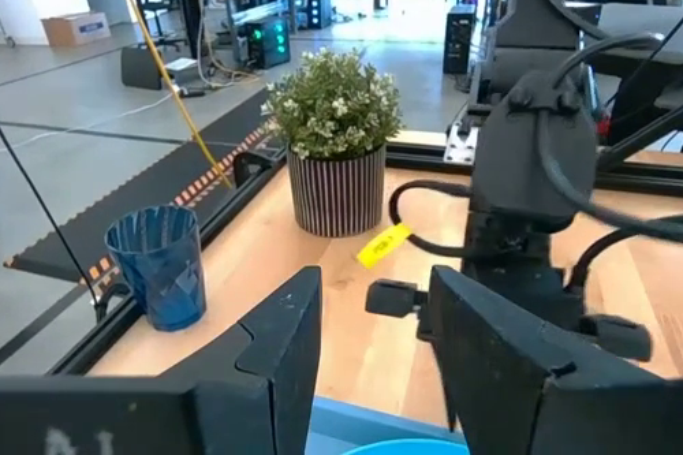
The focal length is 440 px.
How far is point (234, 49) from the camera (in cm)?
413.8
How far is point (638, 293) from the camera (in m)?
0.49
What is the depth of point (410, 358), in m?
0.43
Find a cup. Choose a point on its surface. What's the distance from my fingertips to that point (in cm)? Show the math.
Where the fingertips would meet: pixel (377, 290), depth ≈ 11.0 cm
Cup: pixel (159, 267), depth ≈ 42.4 cm
Forward = object depth − fingertip depth = 42.4 − 11.0 = 31.4 cm
Right of the fingertips ≈ -18.1 cm
Down from the fingertips ≈ 3.3 cm
Straight-line distance = √(forward² + right² + down²) = √(31.4² + (-18.1)² + 3.3²) = 36.4 cm
